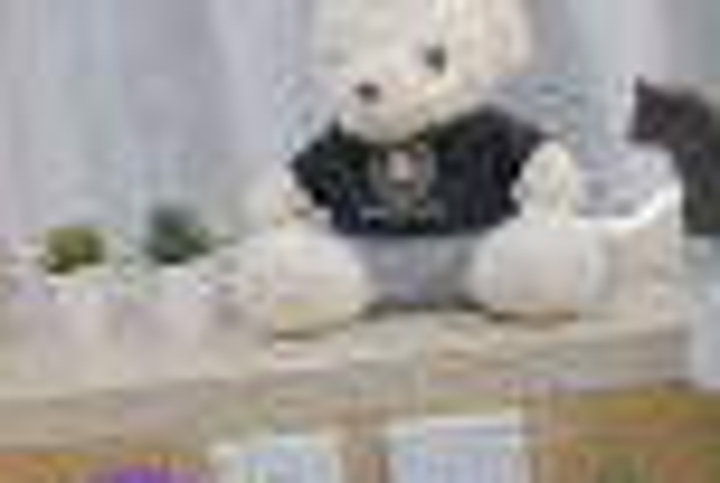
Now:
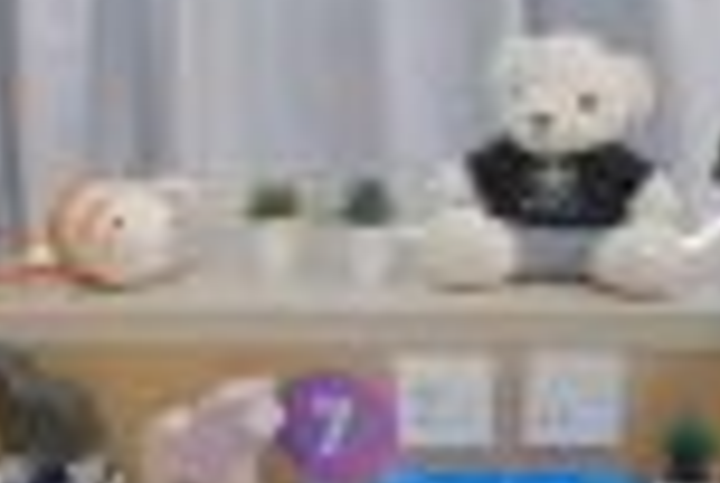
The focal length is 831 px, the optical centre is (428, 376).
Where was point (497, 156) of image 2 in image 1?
[328, 150]
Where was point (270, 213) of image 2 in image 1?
[72, 263]
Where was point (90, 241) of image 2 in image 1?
out of view
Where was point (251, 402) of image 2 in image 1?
out of view
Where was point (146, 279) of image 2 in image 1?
out of view
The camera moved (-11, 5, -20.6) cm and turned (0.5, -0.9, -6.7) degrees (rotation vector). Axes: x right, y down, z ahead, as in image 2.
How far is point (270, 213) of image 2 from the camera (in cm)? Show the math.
Match in image 1: (72, 263)
Lens distortion: too large to triangulate
Depth: about 85.2 cm
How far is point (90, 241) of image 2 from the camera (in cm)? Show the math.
Match in image 1: out of view, so can't triangulate
Depth: about 78.3 cm
